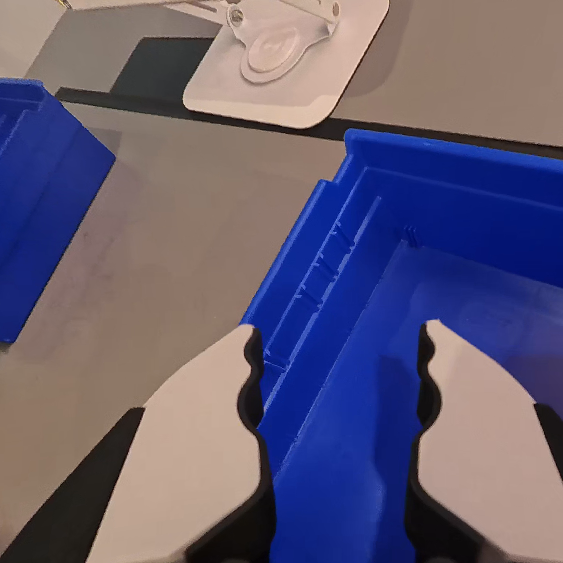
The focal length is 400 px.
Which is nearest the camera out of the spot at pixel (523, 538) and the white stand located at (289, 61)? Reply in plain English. The spot at pixel (523, 538) is nearer the lens.
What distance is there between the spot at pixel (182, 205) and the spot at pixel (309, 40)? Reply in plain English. They're about 219 millimeters apart.
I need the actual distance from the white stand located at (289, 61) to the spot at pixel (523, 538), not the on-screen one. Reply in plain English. Close to 497 millimeters.
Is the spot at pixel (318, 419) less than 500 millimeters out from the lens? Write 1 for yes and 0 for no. 1
